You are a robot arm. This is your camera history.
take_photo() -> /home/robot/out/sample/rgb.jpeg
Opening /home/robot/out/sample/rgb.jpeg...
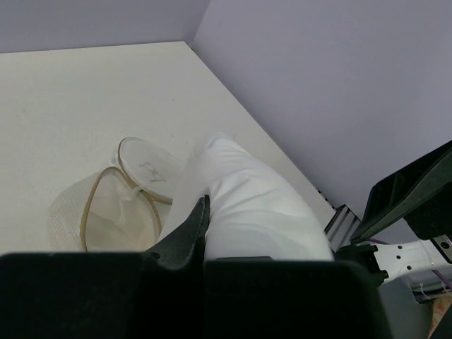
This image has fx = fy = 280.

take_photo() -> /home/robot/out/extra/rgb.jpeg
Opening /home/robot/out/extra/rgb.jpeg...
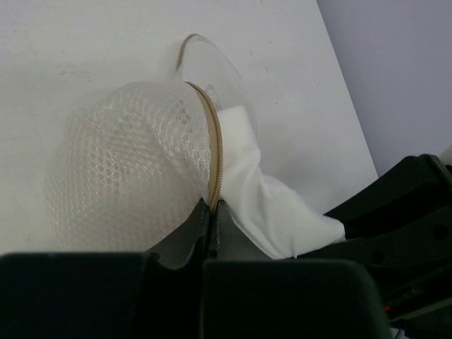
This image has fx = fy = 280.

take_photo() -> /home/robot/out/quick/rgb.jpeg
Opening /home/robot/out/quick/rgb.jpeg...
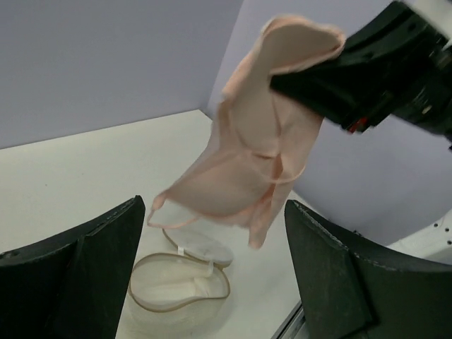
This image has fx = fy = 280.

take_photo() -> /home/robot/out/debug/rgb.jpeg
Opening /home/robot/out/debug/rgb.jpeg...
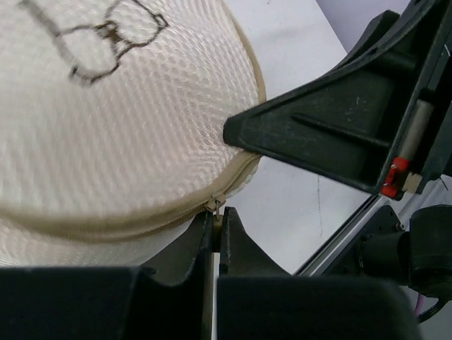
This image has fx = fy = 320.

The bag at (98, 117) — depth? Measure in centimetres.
12.4 cm from the camera.
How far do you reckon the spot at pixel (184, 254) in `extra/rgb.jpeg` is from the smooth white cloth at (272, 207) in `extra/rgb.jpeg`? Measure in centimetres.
8.7 cm or so.
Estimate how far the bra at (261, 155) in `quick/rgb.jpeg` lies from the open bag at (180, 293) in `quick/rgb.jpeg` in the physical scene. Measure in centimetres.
It's about 31.0 cm.
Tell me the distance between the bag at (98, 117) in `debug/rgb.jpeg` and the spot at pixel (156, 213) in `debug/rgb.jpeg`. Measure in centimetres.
Just about 4.4 cm.
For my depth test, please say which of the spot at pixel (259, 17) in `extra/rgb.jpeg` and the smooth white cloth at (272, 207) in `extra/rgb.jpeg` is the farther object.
The spot at pixel (259, 17) in `extra/rgb.jpeg` is more distant.
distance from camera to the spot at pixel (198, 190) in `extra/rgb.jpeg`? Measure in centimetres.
The depth is 15.2 cm.
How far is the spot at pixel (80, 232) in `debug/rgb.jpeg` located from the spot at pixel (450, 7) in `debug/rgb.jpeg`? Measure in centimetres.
They're about 17.9 cm apart.
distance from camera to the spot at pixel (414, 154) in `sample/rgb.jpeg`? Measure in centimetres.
It's 64.7 cm away.
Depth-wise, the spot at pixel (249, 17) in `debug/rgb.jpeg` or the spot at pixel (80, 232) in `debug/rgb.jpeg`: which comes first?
Looks like the spot at pixel (80, 232) in `debug/rgb.jpeg`.
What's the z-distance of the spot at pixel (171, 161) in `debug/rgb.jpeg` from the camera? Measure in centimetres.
About 13.4 cm from the camera.
